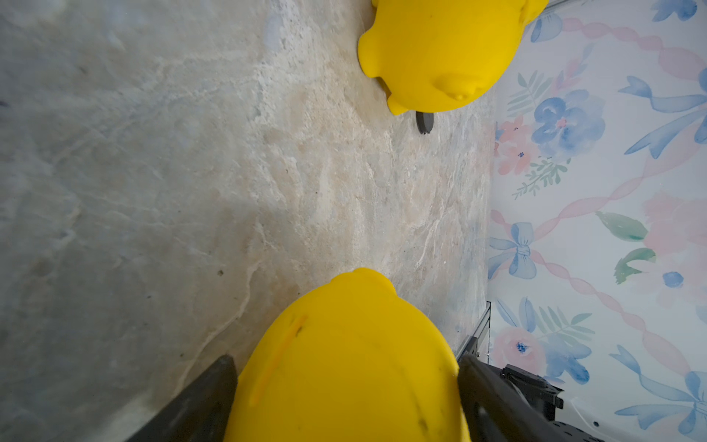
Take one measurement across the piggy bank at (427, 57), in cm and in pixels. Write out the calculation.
True size ≈ 10.1 cm
Edge pixels: (358, 57), (512, 57)
Size in the image = 512 - 358 = 154 px
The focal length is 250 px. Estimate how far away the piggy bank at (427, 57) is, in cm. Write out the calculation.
Distance = focal length · true size / size in the image = 250 · 10.1 / 154 = 16.4 cm
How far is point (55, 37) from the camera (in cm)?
7.3
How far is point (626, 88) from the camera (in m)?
0.521
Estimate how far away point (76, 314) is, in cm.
7.9
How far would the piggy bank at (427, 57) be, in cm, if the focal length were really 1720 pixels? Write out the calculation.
Distance = focal length · true size / size in the image = 1720 · 10.1 / 154 = 112.8 cm
